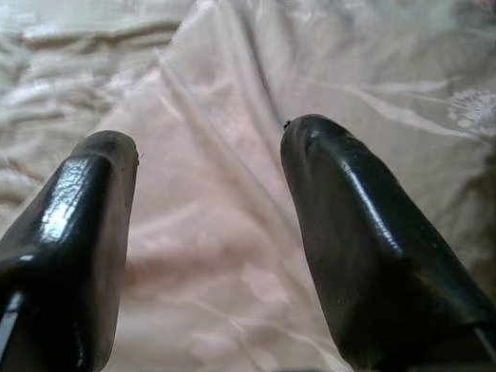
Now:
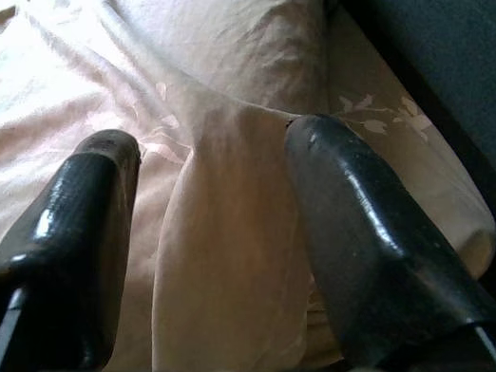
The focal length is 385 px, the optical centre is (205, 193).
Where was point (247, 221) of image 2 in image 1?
out of view
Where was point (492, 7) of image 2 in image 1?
out of view
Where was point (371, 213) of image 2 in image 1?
on the gripper
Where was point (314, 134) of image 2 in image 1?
on the gripper
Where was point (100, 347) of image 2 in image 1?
on the gripper
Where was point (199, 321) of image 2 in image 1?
out of view
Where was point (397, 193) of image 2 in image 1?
on the gripper
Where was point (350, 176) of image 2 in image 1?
on the gripper
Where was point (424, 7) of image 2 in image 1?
out of view
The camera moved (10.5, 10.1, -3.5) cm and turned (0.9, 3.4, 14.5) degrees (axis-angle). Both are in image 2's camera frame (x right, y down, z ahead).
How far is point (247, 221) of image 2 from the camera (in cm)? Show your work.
Same point in image 1: out of view, so can't triangulate
Depth: about 19.7 cm
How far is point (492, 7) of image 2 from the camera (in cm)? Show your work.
Same point in image 1: out of view, so can't triangulate
Depth: about 28.1 cm
